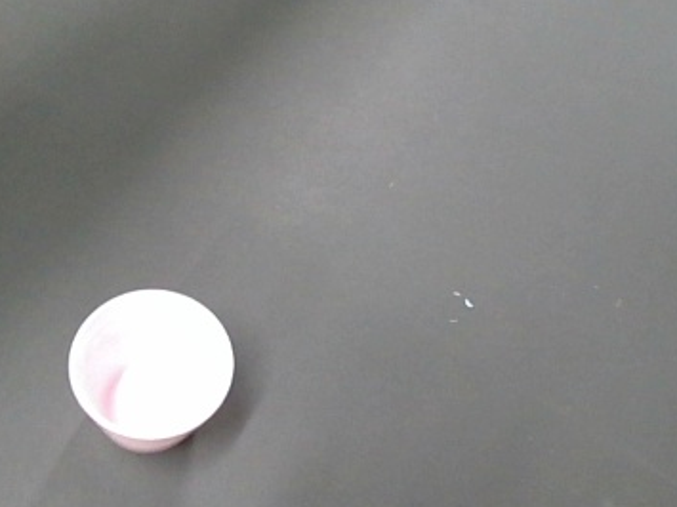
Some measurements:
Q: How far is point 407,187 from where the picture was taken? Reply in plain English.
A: From the viewpoint of this photo, point 407,187 is 549 mm away.
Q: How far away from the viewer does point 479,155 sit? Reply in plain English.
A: In this image, the depth of point 479,155 is roughly 581 mm.
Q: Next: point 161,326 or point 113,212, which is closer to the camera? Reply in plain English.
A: The nearer to the camera, of point 161,326 and point 113,212, is point 161,326.
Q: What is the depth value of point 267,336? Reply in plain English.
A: In this image, the depth of point 267,336 is roughly 472 mm.
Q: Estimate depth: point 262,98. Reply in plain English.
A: In this image, the depth of point 262,98 is roughly 551 mm.
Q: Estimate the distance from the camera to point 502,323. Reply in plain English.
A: From the look of it, point 502,323 is 518 mm from the camera.
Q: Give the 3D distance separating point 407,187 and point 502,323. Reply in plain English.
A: Going straight from point 407,187 to point 502,323 covers 122 mm.
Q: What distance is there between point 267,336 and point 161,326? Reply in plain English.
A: The distance of point 267,336 from point 161,326 is about 96 mm.
